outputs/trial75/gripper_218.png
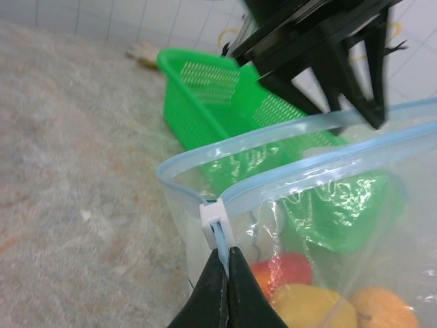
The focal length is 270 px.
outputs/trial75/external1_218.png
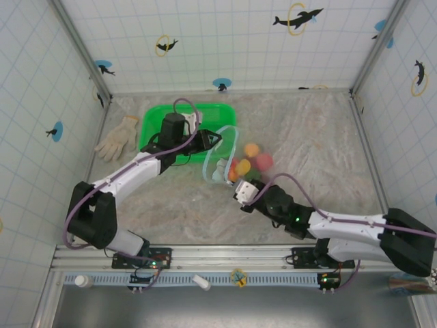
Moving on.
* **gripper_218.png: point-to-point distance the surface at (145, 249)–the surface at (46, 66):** 34 centimetres
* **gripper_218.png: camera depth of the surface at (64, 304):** 20 centimetres
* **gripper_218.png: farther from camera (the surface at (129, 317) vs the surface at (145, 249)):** the surface at (145, 249)
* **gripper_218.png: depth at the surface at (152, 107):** 45 centimetres
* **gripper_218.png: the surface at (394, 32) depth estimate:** 55 centimetres
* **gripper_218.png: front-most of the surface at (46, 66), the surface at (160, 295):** the surface at (160, 295)
